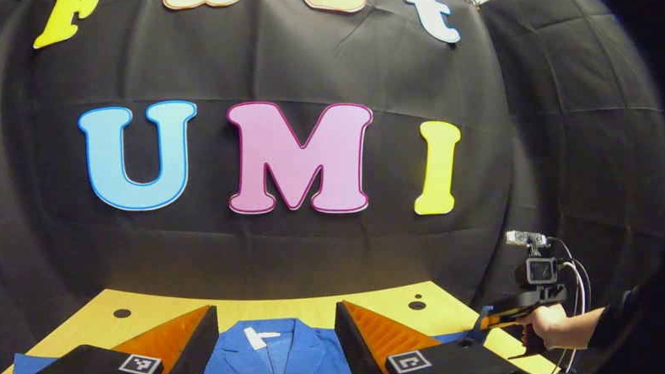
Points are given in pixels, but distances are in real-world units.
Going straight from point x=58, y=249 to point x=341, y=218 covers 905 millimetres.
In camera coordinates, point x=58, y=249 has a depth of 494 millimetres.
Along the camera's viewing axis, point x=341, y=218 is 697 millimetres out.
